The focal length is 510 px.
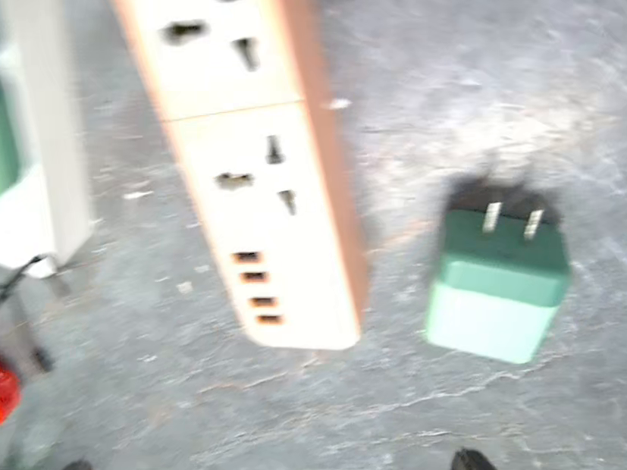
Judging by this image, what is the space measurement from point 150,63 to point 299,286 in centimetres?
9.6

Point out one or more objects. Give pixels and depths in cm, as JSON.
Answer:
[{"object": "orange strip", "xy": [238, 115], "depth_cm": 16.6}, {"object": "loose green adapter", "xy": [496, 280], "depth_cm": 18.4}]

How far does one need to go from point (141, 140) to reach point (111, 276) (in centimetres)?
9.2

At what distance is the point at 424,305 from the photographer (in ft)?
0.765

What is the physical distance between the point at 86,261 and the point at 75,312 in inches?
1.90

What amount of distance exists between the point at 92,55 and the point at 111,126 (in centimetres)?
3.0

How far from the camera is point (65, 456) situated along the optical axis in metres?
0.438

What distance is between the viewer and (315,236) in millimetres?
189

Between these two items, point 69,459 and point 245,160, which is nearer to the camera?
point 245,160

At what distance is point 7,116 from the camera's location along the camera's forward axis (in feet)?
0.597

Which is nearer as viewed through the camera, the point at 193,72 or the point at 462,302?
the point at 193,72

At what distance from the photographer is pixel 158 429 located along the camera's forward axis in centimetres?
36.2

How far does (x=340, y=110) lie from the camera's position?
19.0cm

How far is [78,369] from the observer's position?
0.344 m

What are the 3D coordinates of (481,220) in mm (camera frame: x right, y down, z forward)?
(62, -5, 197)

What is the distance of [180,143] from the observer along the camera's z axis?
0.178 m

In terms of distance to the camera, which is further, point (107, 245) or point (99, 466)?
point (99, 466)

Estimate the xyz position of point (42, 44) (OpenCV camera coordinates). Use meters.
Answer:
(-0.105, -0.069, 0.185)
